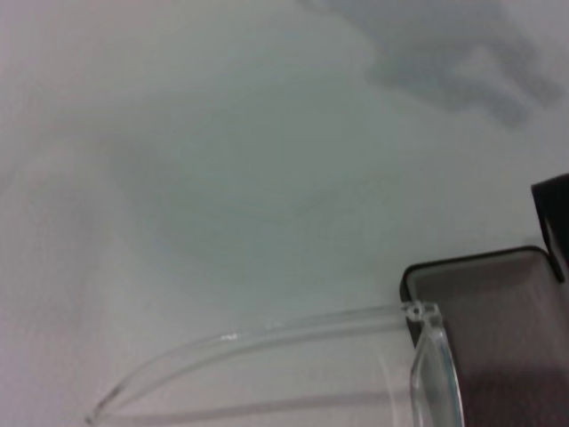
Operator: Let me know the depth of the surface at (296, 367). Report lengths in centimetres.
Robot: Around 22 centimetres
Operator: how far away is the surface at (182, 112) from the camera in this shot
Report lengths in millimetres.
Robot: Around 278 millimetres
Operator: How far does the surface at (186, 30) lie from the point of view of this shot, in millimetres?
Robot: Around 304 millimetres
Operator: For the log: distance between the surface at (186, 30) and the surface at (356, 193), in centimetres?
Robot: Around 14 centimetres
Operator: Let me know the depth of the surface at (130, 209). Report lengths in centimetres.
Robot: Around 25 centimetres
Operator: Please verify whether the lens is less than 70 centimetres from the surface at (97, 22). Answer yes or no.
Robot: Yes
